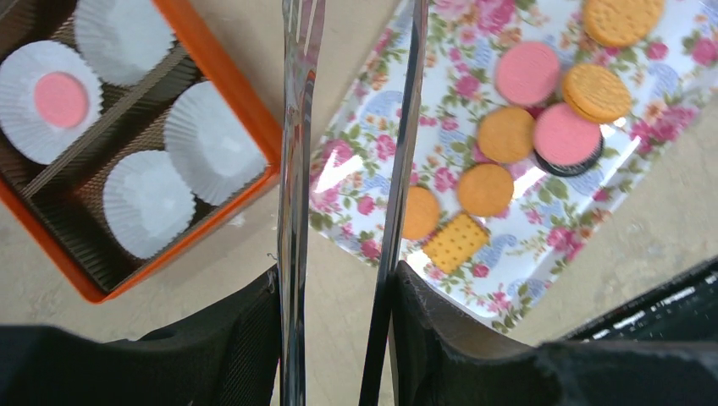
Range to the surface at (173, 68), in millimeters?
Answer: 253 millimeters
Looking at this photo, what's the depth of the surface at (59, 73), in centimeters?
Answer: 29.5 centimeters
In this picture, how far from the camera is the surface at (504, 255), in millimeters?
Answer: 297 millimeters
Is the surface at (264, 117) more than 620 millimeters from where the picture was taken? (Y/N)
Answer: N
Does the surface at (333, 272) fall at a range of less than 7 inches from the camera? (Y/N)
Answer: N
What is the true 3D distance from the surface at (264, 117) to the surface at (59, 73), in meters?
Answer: 0.181 meters
